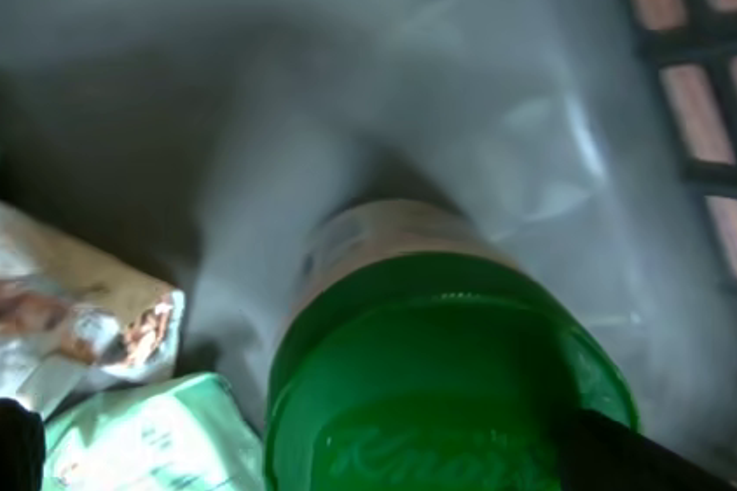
Q1. Sorting objects by depth in ascending order, with depth measured from the camera, which comes last, the light green packet at <156, 460> or the green lid at <437, 390>?
A. the green lid
B. the light green packet
A1. B

Q2. Which direction should the green lid at <437, 390> be nudged, left or right, to bring it sideways toward the light green packet at <156, 460> in the picture?
A. left
B. right
A2. A

Q3. Which side of the light green packet at <156, 460>, left or right from the camera's view, is farther from the green lid at <437, 390> for a hand to reach in?
A. right
B. left
A3. B

Q4. With view-space z negative in front of the camera, would the green lid at <437, 390> or the light green packet at <156, 460> have a z of greater magnitude? Pick the green lid at <437, 390> or the light green packet at <156, 460>.
A. the light green packet
B. the green lid
A4. A

